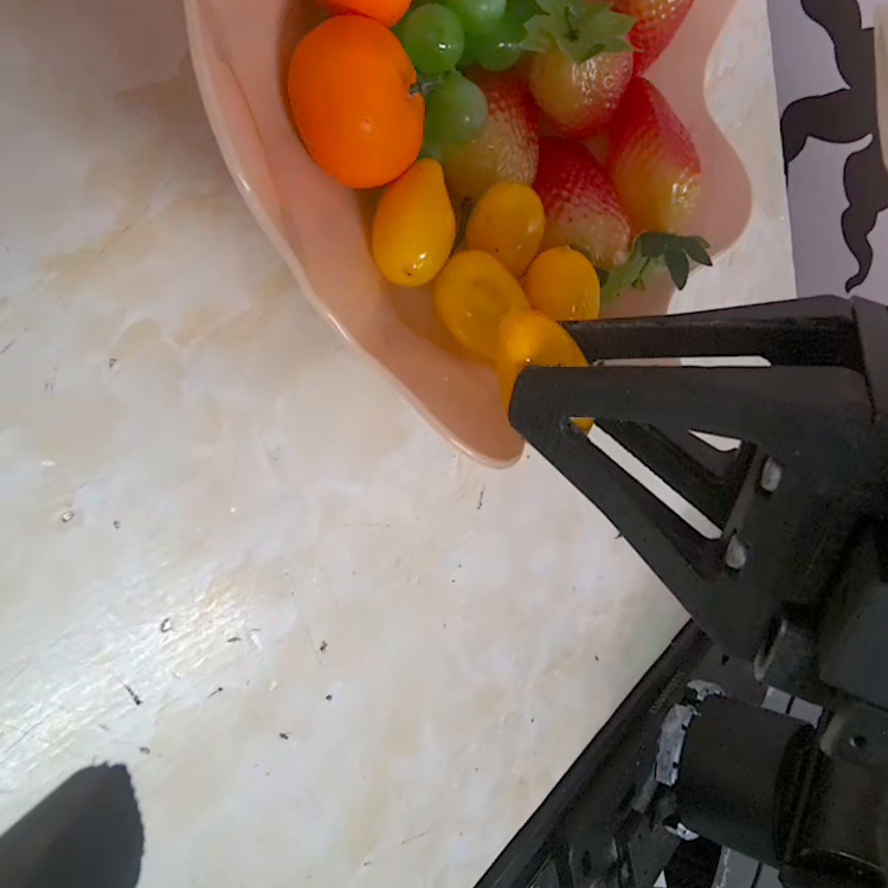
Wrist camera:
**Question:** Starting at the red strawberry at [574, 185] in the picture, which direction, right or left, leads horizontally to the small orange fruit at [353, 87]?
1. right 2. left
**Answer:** 2.

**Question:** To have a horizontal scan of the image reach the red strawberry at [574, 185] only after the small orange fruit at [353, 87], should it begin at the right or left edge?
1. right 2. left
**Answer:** 2.

